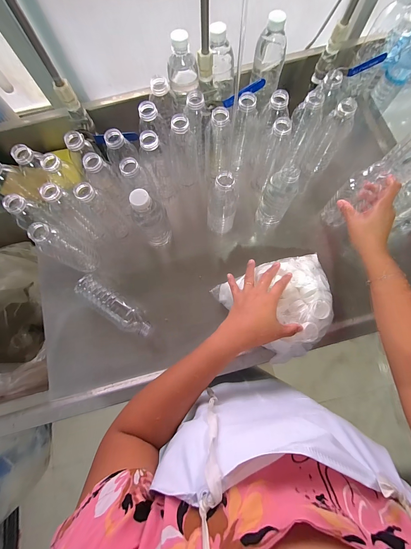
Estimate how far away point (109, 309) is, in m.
0.484
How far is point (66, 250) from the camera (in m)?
0.443
